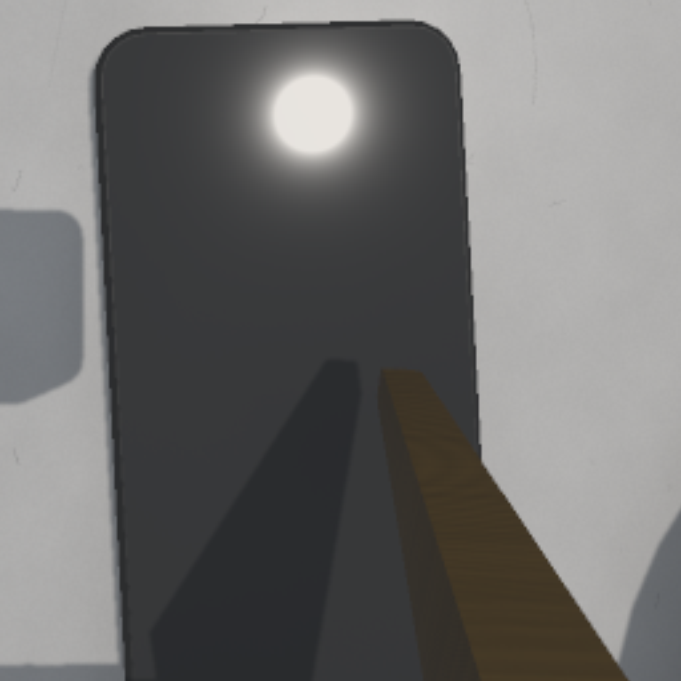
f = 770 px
What's the camera depth reading for the spot at pixel x=301, y=376? Report lengths in mm. Number only.

162

How much distance separates the camera from the spot at pixel x=235, y=301? Report lengths in mm. Number only.

155

How far off is the phone at pixel x=264, y=392 from whoever took this picture? Report lengths in mm. Number only.

160

How far is the phone at pixel x=264, y=392 located from the spot at pixel x=235, y=301? Report lengths in mm. Number only.

19

Can you tell how far the spot at pixel x=262, y=371 is from the camera? Report lengths in mm. Number only.

159

